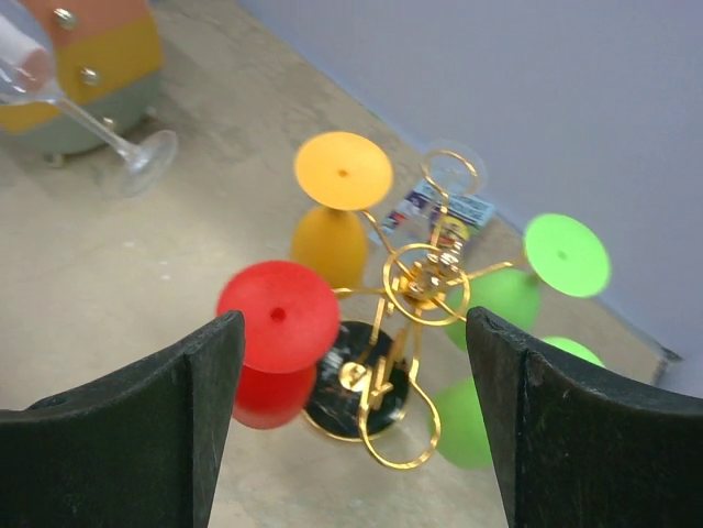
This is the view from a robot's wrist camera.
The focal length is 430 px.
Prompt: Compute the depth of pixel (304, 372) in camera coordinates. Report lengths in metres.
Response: 0.337 m

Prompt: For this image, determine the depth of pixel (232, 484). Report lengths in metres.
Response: 0.487 m

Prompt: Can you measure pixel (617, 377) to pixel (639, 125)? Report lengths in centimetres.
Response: 58.9 cm

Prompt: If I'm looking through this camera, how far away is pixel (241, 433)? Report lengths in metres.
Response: 0.513 m

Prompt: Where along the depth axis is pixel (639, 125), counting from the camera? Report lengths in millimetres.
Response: 545 mm

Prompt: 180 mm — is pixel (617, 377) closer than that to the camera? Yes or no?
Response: yes

